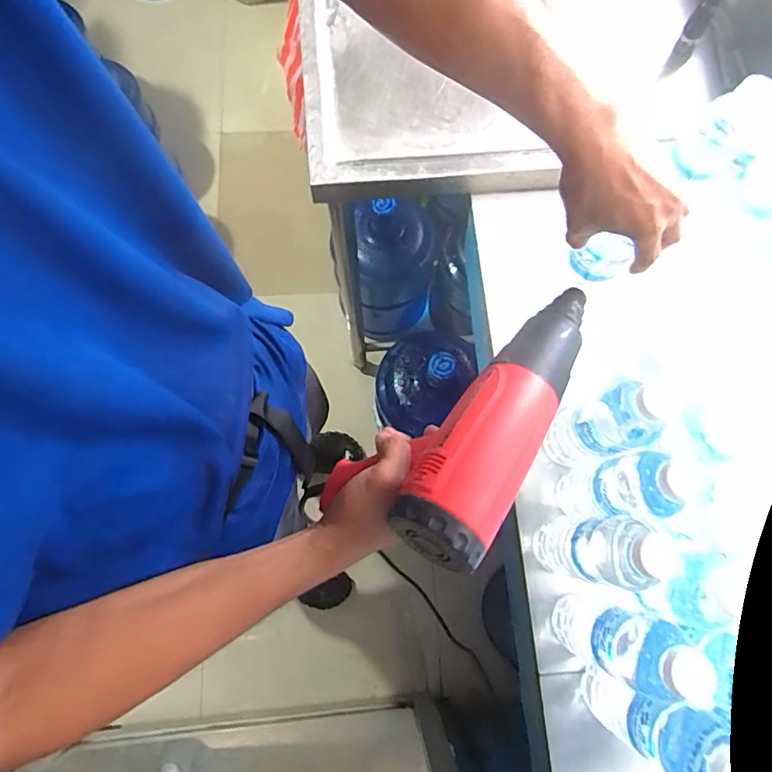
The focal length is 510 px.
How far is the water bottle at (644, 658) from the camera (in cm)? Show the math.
Edge pixels: (550, 623), (716, 678)
Actual size ≈ 15.1 cm
Size in the image = √((716 − 550)² + (678 − 623)²) = 175 px
Distance from the camera = focal length × actual size ÷ size in the image = 510 × 15.1 ÷ 175 = 44.0 cm
